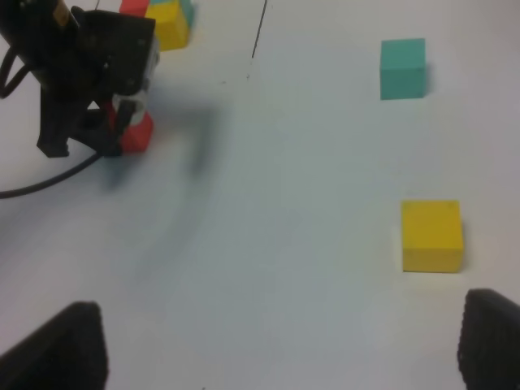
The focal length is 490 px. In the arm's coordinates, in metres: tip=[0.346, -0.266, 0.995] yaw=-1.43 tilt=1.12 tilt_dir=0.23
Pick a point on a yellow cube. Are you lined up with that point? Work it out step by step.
Yellow cube: pixel (431, 236)
Spot straight below the gripper: below the picture
Error right in the picture: about 0.090 m
Error up in the picture: about 0.141 m
Picture right, in the arm's axes = (cos(yaw), sin(yaw)) = (cos(-1.43), sin(-1.43)) = (0.140, -0.990)
Picture up, in the arm's axes = (-sin(yaw), cos(yaw)) = (0.990, 0.140)
Move = error right * picture right + error up * picture up = 0.090 * (0.140, -0.990) + 0.141 * (0.990, 0.140) = (0.152, -0.069) m
Target = tip + move = (0.346, -0.266) + (0.152, -0.069) = (0.498, -0.335) m
Distance to move = sqrt(0.152^2 + (-0.069)^2) = 0.167 m
Lined up (within 0.02 m)? 0.167 >= 0.02, so no
